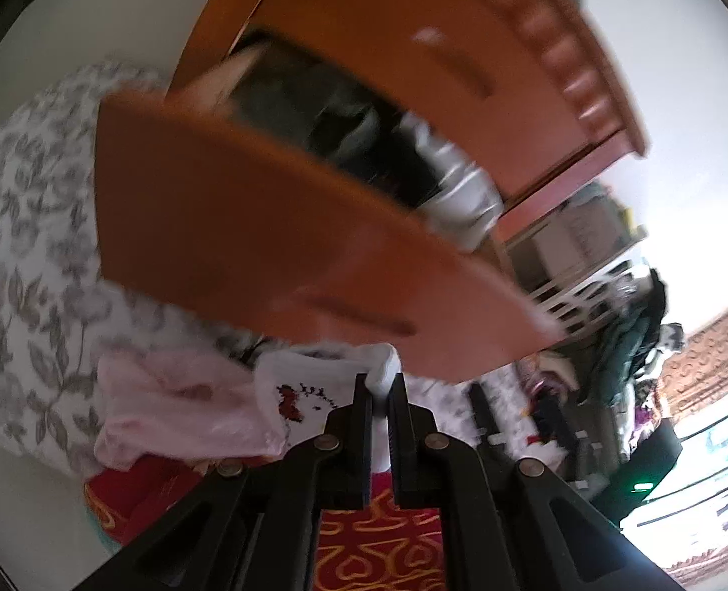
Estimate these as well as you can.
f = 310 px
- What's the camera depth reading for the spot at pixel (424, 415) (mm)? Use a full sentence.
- The image puts the spot at pixel (424, 415) at a depth of 95 mm.
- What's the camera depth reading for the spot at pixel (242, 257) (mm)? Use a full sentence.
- The image puts the spot at pixel (242, 257) at a depth of 156 mm.
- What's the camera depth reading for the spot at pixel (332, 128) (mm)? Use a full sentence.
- The image puts the spot at pixel (332, 128) at a depth of 277 mm.
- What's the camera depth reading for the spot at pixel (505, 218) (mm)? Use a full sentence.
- The image puts the spot at pixel (505, 218) at a depth of 376 mm.
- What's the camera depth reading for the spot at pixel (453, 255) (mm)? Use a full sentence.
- The image puts the spot at pixel (453, 255) at a depth of 166 mm.
